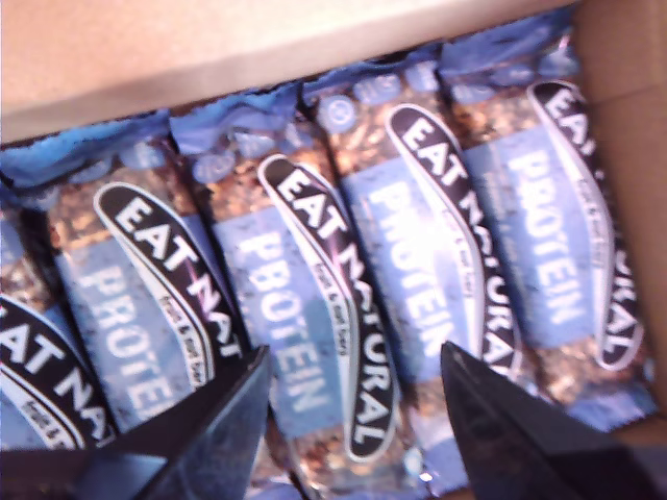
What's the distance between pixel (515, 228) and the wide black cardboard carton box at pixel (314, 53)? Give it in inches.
3.1 in.
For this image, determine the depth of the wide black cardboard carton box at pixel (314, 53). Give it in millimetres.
112 mm.
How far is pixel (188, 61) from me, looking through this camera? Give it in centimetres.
9.5 cm.
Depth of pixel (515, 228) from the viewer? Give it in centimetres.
14.4 cm.
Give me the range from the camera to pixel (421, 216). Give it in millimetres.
139 mm.
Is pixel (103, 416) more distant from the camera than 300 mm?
No.
